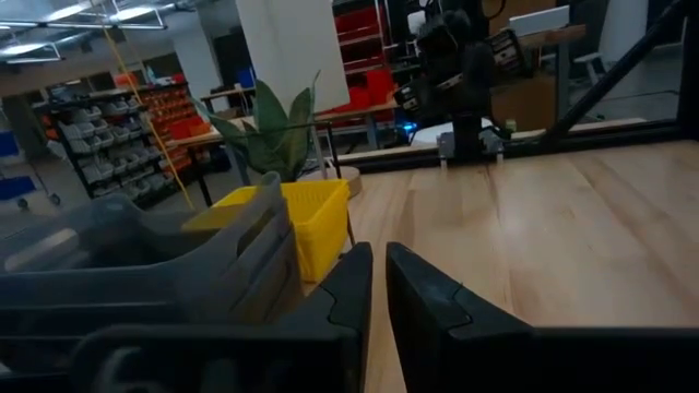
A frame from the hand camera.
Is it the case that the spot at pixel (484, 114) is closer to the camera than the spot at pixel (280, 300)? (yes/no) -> No
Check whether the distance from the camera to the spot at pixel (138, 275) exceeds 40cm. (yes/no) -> No
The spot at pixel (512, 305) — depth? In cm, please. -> About 33.1cm
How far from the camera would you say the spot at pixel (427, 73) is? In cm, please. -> About 50.9cm
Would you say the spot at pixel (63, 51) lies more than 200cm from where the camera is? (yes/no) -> Yes
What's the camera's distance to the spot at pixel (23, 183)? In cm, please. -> About 366.6cm
